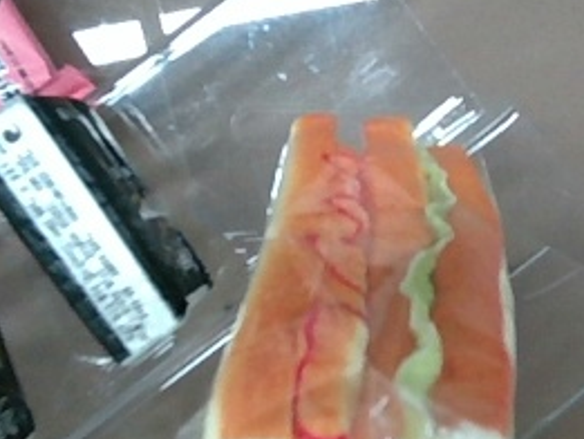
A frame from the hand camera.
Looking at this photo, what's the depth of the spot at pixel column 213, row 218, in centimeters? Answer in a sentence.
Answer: The camera is 38.0 centimetres from the spot at pixel column 213, row 218.
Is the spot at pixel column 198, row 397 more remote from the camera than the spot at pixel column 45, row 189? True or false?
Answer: True
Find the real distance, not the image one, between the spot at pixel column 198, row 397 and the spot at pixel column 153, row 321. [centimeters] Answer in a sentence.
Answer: It's about 14.8 centimetres.
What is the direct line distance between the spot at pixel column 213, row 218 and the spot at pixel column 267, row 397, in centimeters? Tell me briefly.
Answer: 24.9 centimetres
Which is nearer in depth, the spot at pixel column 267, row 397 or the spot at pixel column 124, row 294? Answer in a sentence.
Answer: The spot at pixel column 267, row 397 is closest.
